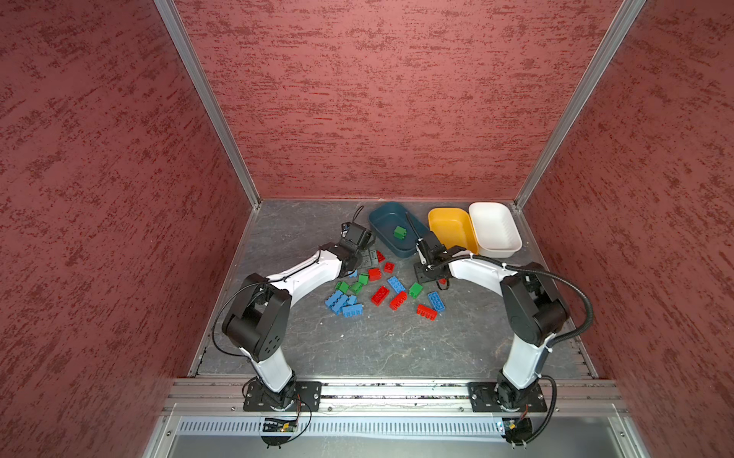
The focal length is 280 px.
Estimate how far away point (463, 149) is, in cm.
105.8
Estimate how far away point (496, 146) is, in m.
1.05
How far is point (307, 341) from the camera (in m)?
0.86
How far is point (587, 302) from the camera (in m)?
0.45
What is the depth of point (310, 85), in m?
0.87
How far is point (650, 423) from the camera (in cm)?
67.8
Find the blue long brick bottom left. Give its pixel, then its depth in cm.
(349, 311), 89.0 cm
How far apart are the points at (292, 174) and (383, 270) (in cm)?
56.2
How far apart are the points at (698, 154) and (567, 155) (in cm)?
40.8
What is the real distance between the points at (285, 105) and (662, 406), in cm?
131.3
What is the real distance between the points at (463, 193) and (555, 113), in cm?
43.9
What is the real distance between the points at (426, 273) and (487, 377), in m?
0.34
